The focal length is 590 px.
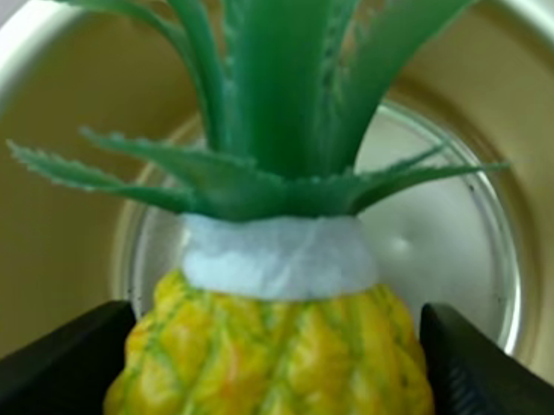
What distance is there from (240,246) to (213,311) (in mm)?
10

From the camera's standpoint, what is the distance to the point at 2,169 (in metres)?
0.140

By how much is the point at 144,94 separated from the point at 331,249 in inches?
3.64

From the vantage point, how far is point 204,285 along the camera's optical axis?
0.306 feet

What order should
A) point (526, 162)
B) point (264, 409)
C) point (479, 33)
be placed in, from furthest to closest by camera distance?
point (526, 162), point (479, 33), point (264, 409)

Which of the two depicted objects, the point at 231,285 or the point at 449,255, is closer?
the point at 231,285

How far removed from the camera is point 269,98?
88mm

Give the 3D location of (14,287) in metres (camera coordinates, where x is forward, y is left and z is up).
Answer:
(0.150, 0.063, -0.019)

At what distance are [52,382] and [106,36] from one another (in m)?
0.082

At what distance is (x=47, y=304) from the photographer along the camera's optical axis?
6.35 inches

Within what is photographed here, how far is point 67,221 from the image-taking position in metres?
0.164

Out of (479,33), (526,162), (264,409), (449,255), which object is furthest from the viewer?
(449,255)

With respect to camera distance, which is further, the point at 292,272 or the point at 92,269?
the point at 92,269

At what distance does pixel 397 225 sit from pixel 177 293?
9.5cm

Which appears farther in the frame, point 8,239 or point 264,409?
point 8,239

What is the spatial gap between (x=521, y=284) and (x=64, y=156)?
0.129 meters

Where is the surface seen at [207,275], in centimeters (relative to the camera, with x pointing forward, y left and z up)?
(9.4, 1.1, -1.0)

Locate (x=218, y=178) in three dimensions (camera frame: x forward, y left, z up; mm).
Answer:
(89, 9, 4)

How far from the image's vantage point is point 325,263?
0.299 ft

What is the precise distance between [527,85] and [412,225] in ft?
0.192

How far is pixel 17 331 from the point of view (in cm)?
15.1

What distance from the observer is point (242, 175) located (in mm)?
88

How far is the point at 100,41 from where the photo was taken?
0.142m
